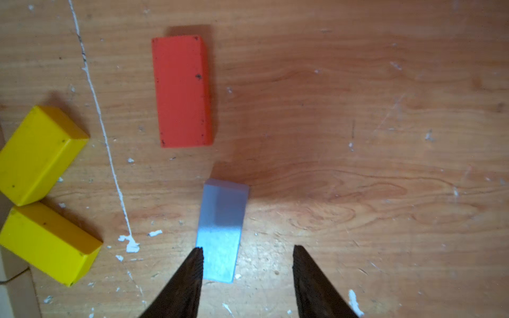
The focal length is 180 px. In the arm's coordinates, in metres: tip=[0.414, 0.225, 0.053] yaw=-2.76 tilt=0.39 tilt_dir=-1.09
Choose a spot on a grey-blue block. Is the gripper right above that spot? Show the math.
Grey-blue block: pixel (225, 194)
Spot straight below the gripper: (252, 225)
Gap right in the picture ≈ -0.016 m
Gap up in the picture ≈ 0.026 m
Picture right, in the arm's axes = (cos(yaw), sin(yaw)) = (cos(-2.76), sin(-2.76)) = (-0.928, -0.372)
Picture up, in the arm's axes = (-sin(yaw), cos(yaw)) = (0.372, -0.928)
Move = gap right · picture right + gap up · picture up = -0.016 · (-0.928, -0.372) + 0.026 · (0.372, -0.928) = (0.025, -0.018) m
New position = tip + move = (0.414, 0.225) + (0.025, -0.018) = (0.439, 0.207) m
Length of the move = √(0.025² + (-0.018)²) = 0.031 m
Lined up (within 0.02 m)? 0.031 ≥ 0.02, so no
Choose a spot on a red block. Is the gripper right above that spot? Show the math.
Red block: pixel (179, 53)
Spot straight below the gripper: (252, 225)
Gap right in the picture ≈ -0.043 m
Gap up in the picture ≈ 0.106 m
Picture right, in the arm's axes = (cos(yaw), sin(yaw)) = (cos(-2.76), sin(-2.76)) = (-0.928, -0.372)
Picture up, in the arm's axes = (-sin(yaw), cos(yaw)) = (0.372, -0.928)
Move = gap right · picture right + gap up · picture up = -0.043 · (-0.928, -0.372) + 0.106 · (0.372, -0.928) = (0.079, -0.082) m
New position = tip + move = (0.414, 0.225) + (0.079, -0.082) = (0.493, 0.143) m
Length of the move = √(0.079² + (-0.082)²) = 0.114 m
Lined up (within 0.02 m)? 0.114 ≥ 0.02, so no
